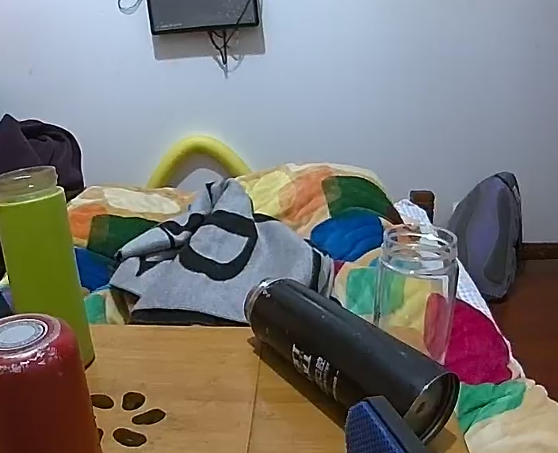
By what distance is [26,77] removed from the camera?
175.8 cm

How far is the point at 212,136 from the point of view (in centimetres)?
188.8

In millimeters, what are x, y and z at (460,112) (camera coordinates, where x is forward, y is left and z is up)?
(1862, -759, 458)

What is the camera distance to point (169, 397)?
1.196ft

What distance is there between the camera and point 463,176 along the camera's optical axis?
76.92 inches

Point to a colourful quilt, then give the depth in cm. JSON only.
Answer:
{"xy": [487, 373], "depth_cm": 57.6}

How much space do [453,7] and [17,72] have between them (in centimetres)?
178.6

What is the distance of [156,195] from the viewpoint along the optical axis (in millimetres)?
1158

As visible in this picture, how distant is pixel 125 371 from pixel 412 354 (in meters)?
0.24

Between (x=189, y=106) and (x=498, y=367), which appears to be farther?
(x=189, y=106)

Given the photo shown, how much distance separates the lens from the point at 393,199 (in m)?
1.99

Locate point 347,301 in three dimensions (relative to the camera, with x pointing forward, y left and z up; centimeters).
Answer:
(72.4, -10.5, -10.8)

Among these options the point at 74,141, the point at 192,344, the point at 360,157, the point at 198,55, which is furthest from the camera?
the point at 360,157

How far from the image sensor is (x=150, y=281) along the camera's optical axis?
2.159ft

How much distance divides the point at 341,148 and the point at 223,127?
18.35 inches

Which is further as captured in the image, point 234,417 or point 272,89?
point 272,89

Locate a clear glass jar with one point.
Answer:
(418, 286)

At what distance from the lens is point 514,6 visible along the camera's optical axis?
171.4cm

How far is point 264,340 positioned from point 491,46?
182.7 centimetres
